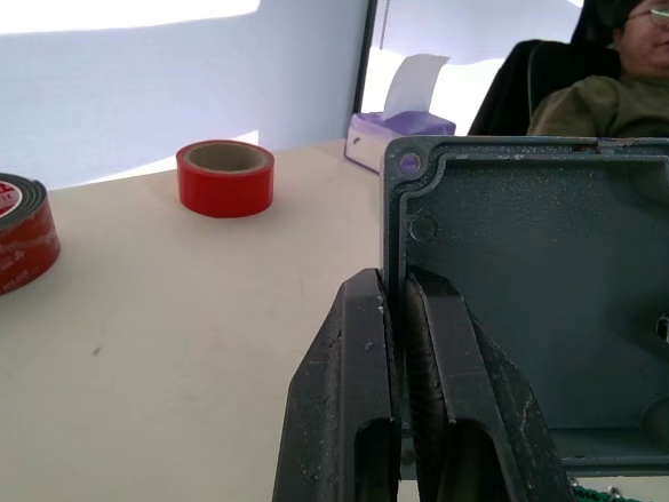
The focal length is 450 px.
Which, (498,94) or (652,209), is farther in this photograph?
(498,94)

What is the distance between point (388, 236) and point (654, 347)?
74 millimetres

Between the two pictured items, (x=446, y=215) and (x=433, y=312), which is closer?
(x=433, y=312)

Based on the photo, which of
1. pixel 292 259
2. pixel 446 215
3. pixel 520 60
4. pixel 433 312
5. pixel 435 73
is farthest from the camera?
pixel 520 60

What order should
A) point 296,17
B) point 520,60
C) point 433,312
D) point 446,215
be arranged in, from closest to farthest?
point 433,312
point 446,215
point 296,17
point 520,60

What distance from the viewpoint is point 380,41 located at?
37.20 inches

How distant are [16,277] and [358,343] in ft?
1.102

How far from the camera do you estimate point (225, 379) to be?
0.273 metres

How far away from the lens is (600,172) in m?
0.100

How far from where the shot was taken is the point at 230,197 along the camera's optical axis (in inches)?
16.75

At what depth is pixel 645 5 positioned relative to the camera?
82.8cm

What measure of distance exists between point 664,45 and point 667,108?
0.118 m

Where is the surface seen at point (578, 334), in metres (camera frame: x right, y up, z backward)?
(0.059, -0.020, -0.107)

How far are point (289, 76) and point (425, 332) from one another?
0.844 metres

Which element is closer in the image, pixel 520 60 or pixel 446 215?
pixel 446 215

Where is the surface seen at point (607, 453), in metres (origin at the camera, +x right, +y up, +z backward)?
(0.064, -0.047, -0.102)

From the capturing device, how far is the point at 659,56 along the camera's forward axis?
83.9cm

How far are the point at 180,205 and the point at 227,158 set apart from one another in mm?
69

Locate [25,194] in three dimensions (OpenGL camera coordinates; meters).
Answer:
(-0.233, 0.042, -0.340)

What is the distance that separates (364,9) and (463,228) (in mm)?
917

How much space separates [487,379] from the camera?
0.062m

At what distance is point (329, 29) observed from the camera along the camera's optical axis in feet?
2.795

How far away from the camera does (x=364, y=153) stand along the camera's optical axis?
1.891 ft
